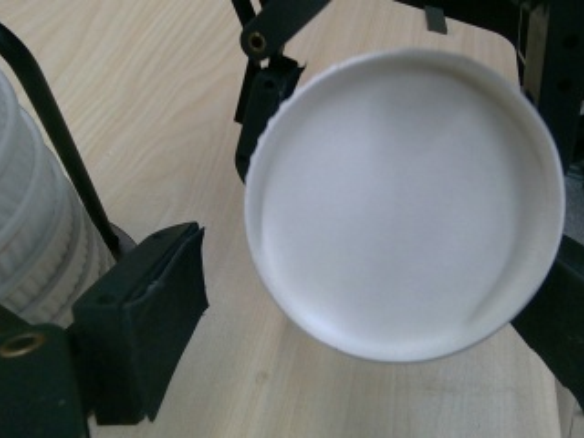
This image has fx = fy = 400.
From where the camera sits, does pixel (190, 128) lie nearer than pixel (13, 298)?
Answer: no
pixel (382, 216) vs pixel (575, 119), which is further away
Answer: In terms of distance to the camera, between pixel (382, 216) and pixel (575, 119) the larger belongs to pixel (575, 119).
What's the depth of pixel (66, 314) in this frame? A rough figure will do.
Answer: The scene depth at pixel (66, 314) is 12 cm.
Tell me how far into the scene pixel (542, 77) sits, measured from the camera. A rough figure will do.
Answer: Seen from the camera, pixel (542, 77) lies at a depth of 9 cm.
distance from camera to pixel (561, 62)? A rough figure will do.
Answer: As far as I can tell, pixel (561, 62) is 9 cm from the camera.
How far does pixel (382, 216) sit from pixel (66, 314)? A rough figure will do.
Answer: Pixel (66, 314) and pixel (382, 216) are 10 cm apart.
